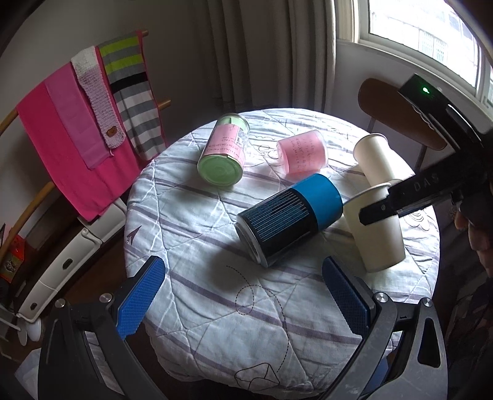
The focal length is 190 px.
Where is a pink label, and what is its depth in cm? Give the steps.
Position in the image: (228, 138)
Opposite edges: (209, 137), (245, 148)
Size in pixels = √((245 - 209)² + (148 - 137)²) = 38 px
Real size ≈ 5.6 cm
Depth = focal length × real size / size in pixels = 190 × 5.6 / 38 = 28.0 cm
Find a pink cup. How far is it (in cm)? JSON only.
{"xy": [303, 152], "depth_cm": 25.6}
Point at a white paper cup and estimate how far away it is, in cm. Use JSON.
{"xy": [379, 241], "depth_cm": 15.3}
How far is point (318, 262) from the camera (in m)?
0.196
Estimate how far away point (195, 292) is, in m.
0.187
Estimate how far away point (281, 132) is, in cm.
37.3
